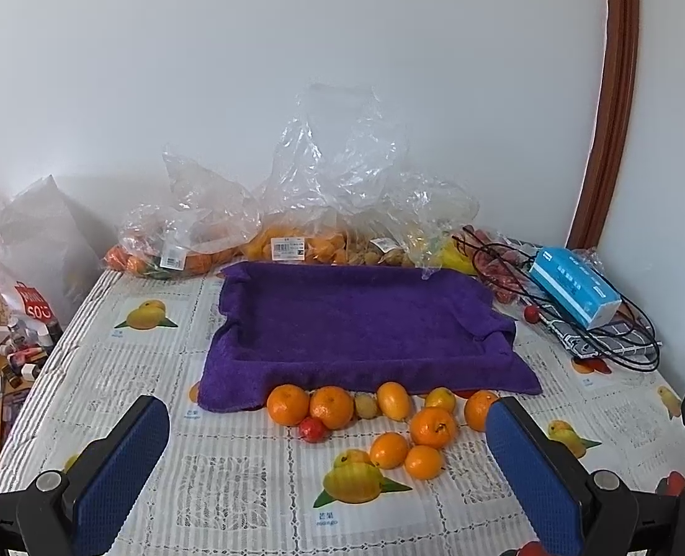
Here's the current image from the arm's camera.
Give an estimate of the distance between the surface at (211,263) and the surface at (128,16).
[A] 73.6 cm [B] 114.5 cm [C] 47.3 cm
C
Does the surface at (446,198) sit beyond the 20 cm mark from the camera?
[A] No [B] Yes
B
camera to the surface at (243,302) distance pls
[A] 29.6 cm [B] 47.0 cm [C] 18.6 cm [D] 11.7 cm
B
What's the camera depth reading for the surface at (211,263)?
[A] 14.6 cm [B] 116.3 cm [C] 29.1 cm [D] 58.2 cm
D
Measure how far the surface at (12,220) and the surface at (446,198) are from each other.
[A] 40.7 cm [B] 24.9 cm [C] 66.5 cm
C
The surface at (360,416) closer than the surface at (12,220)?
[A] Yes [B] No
A
